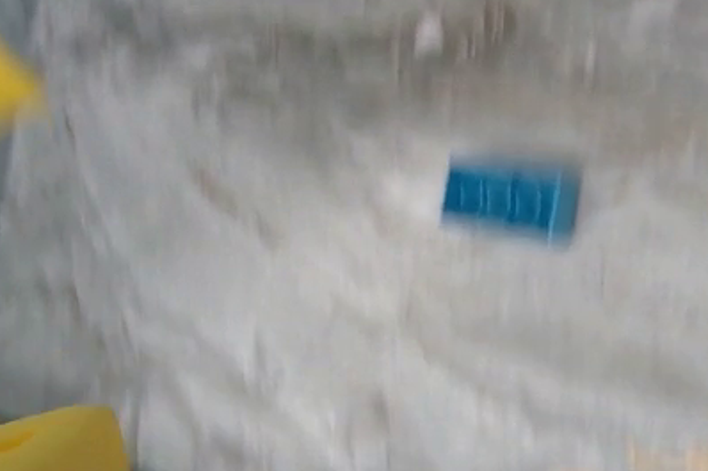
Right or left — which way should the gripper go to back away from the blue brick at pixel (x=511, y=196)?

left

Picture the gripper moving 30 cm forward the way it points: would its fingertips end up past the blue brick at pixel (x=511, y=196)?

yep

